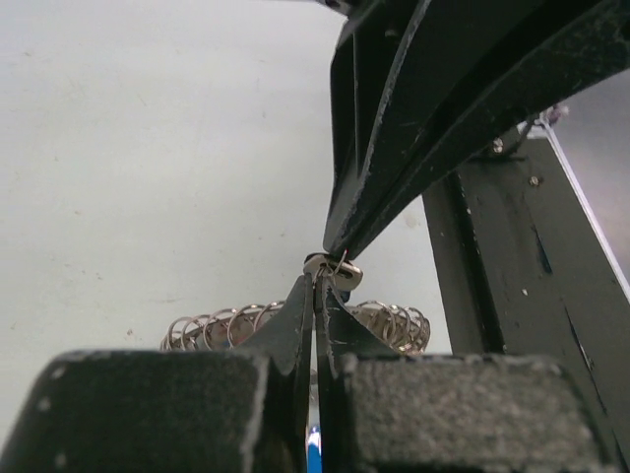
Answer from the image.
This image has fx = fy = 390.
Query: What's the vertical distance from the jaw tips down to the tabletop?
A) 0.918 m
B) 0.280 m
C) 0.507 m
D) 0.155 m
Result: D) 0.155 m
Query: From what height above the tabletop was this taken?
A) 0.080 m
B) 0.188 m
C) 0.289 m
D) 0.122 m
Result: C) 0.289 m
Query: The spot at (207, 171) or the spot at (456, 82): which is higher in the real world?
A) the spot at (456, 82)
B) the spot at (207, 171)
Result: A) the spot at (456, 82)
